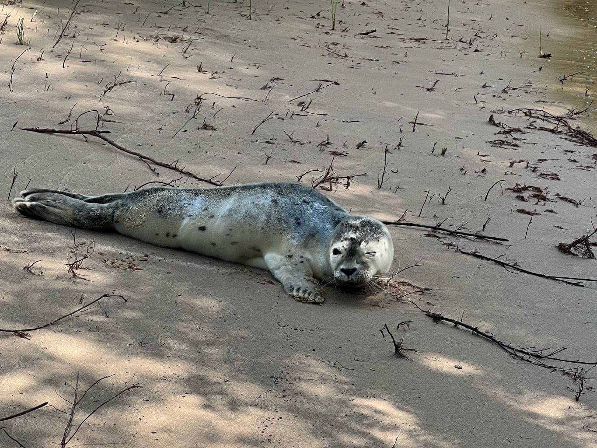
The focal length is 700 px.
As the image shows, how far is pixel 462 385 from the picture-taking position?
3884mm

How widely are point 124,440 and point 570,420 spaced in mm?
2286

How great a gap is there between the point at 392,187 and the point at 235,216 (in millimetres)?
2536

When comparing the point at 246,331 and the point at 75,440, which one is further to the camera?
the point at 246,331

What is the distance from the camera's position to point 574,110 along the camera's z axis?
10.9 meters

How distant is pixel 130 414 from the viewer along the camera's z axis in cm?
315

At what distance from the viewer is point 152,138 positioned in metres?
7.65

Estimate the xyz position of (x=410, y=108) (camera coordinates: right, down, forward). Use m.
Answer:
(1.59, -1.64, 9.92)

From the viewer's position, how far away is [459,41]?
1436 cm

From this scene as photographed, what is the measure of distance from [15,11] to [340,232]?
26.7 feet

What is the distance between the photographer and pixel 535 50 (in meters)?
14.7

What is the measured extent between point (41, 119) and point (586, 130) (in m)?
7.45

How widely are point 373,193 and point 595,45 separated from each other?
1109 centimetres

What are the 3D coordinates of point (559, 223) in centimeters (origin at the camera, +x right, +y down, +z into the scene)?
(257, -1, 691)

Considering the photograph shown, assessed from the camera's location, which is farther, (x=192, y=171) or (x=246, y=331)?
(x=192, y=171)

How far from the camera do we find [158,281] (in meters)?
4.60

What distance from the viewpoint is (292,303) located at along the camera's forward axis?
15.2ft

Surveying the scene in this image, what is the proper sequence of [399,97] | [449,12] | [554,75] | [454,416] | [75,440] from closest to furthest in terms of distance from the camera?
[75,440] → [454,416] → [399,97] → [554,75] → [449,12]

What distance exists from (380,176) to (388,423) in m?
4.42

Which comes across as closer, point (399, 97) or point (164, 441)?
point (164, 441)

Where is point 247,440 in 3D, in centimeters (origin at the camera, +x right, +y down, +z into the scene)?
(-23, 97, 312)

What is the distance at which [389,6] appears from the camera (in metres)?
16.4

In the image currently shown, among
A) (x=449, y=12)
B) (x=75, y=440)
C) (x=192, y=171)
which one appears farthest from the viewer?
(x=449, y=12)
